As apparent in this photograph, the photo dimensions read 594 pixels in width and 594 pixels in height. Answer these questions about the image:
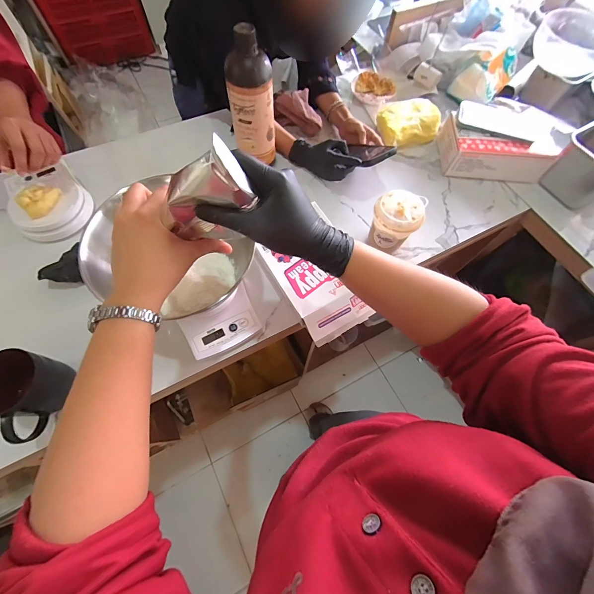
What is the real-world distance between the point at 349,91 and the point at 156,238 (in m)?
0.744

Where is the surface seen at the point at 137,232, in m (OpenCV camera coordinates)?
(-0.145, -0.059, 0.261)

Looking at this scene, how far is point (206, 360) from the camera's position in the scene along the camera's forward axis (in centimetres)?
48.3

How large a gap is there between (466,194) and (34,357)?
33.19 inches

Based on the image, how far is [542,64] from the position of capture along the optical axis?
71.2 centimetres

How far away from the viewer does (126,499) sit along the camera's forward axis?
214 millimetres

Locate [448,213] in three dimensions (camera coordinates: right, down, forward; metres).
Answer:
(0.331, -0.181, 0.628)

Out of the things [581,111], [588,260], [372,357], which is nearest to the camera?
[588,260]

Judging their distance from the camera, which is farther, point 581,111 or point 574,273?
point 581,111

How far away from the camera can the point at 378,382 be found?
126.8cm

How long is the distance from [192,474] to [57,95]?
198.1cm

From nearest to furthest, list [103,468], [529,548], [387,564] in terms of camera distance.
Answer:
1. [529,548]
2. [387,564]
3. [103,468]

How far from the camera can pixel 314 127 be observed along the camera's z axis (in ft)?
2.274

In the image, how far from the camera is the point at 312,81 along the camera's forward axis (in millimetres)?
715

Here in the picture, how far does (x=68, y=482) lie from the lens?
197 millimetres

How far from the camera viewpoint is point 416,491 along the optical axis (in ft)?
0.669

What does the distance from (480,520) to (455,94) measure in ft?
3.069

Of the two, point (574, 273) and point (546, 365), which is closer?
point (546, 365)

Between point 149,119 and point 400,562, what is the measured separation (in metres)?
2.237

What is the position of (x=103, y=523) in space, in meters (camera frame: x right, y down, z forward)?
(-0.132, 0.155, 0.197)

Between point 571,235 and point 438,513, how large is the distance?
0.796 metres

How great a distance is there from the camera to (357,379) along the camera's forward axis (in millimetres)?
1280

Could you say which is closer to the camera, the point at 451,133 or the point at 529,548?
the point at 529,548
